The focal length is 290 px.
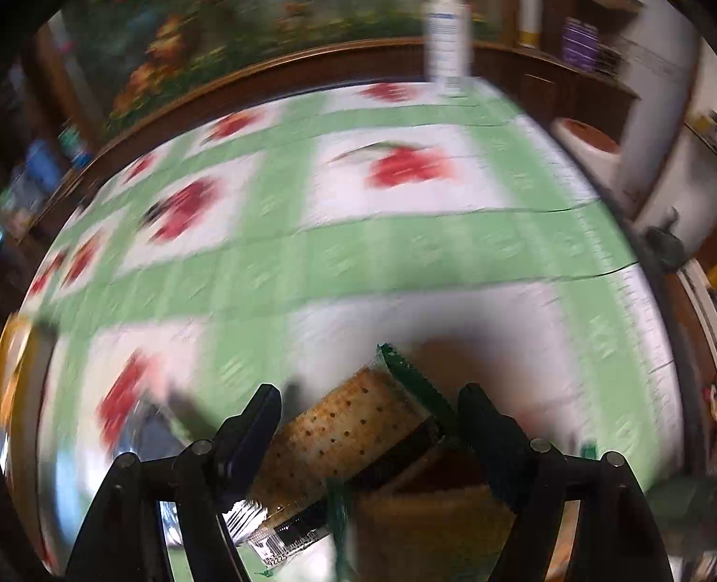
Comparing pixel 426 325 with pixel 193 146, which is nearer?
pixel 426 325

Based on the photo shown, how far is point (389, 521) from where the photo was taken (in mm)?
86

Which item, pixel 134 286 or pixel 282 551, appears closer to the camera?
pixel 282 551

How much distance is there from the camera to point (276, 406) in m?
0.10

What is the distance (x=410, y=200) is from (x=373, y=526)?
187mm

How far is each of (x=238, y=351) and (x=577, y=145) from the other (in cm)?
102.4

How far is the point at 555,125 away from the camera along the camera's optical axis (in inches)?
27.36

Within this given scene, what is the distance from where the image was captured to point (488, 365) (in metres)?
0.12

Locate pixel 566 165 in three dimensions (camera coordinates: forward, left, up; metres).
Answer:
(0.179, -0.171, 0.108)

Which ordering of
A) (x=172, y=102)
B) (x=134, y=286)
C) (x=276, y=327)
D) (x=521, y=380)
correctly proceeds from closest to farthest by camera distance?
1. (x=521, y=380)
2. (x=276, y=327)
3. (x=134, y=286)
4. (x=172, y=102)

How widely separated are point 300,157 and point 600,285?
0.843 ft

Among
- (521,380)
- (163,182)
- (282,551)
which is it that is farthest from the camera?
(163,182)

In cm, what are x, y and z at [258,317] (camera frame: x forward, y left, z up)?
(15.6, 5.6, -1.4)

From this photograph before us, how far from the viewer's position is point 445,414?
0.10 m

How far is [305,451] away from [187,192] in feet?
0.92

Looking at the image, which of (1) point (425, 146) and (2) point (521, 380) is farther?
(1) point (425, 146)

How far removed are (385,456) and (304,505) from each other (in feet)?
0.12

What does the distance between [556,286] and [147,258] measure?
0.31 m

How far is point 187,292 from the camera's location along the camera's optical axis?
6.95 inches

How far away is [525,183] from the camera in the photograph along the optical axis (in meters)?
0.19

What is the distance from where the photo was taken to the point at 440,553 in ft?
0.25

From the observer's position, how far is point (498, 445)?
0.07 meters

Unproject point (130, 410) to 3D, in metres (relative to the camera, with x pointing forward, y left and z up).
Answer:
(0.133, 0.150, -0.074)
